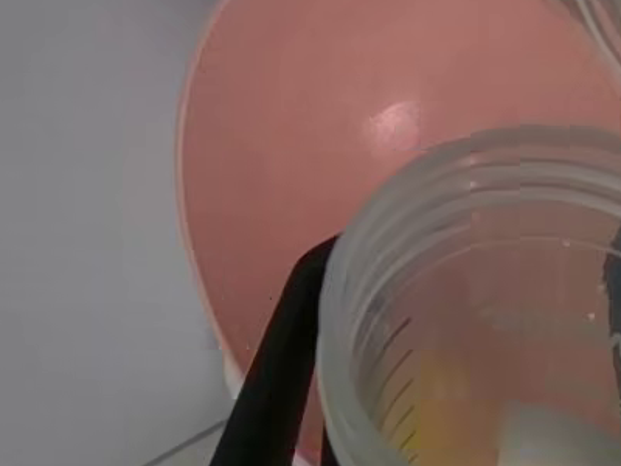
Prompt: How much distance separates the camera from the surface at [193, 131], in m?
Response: about 0.260 meters

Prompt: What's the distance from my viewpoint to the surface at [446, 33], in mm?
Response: about 251 millimeters

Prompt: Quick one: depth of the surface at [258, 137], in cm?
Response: about 27.0 centimeters

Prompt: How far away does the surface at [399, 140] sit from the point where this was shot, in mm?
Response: about 278 millimeters

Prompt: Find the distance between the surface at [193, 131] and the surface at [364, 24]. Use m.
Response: about 0.051 meters

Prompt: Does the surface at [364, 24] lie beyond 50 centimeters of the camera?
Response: no

